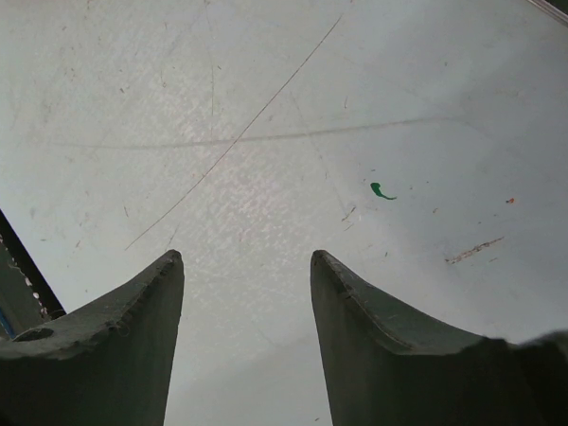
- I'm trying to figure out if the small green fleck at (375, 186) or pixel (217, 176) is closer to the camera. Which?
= small green fleck at (375, 186)
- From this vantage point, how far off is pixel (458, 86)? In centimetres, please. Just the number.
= 17.2
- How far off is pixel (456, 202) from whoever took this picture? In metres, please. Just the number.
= 0.182
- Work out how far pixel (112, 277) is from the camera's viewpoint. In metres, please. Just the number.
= 0.277
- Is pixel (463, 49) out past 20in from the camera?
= no
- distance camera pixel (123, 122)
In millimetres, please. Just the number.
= 244
